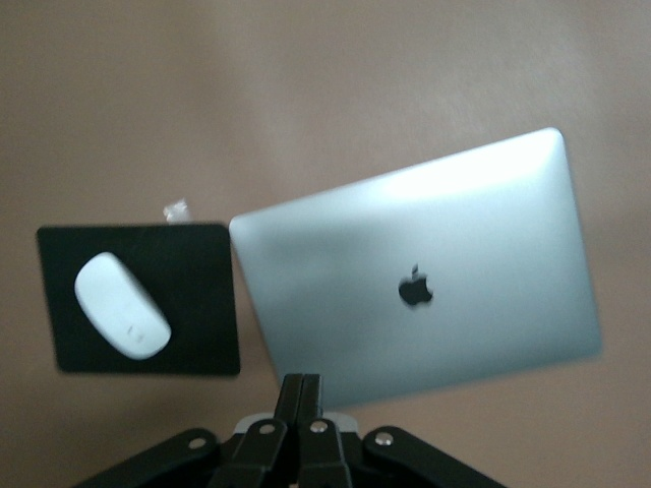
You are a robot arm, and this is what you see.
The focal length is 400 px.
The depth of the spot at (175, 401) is 0.42 meters.
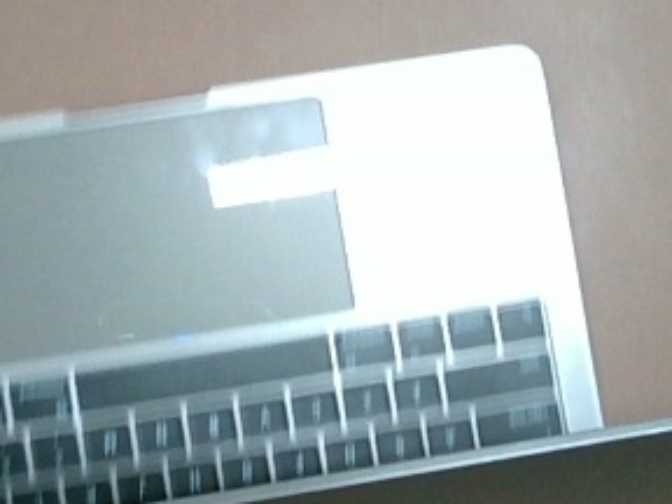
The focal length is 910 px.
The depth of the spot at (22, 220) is 0.32 meters.
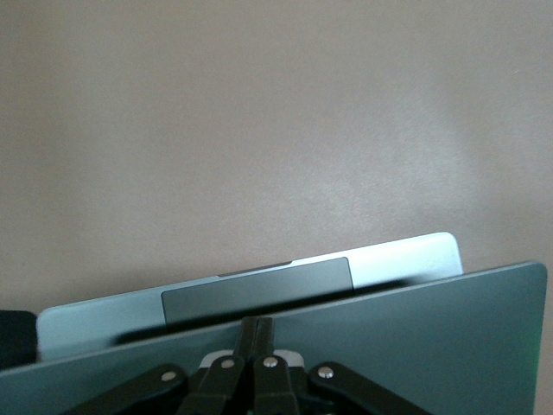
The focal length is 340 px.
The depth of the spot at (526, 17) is 0.28 meters.
